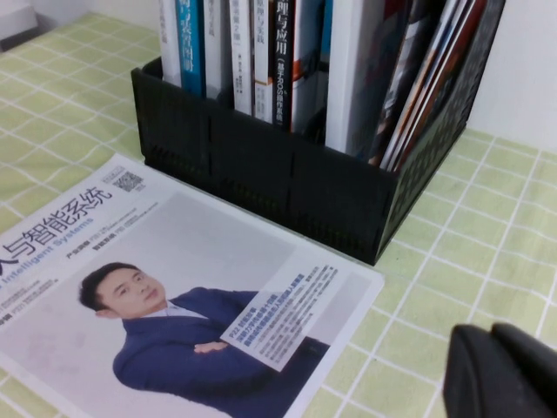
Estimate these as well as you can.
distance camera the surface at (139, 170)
52.8cm
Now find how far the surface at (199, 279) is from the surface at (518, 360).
34.2cm
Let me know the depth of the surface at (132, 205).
48.7cm
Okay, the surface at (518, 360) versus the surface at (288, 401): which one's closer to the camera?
the surface at (518, 360)
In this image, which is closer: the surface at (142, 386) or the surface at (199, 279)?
the surface at (142, 386)
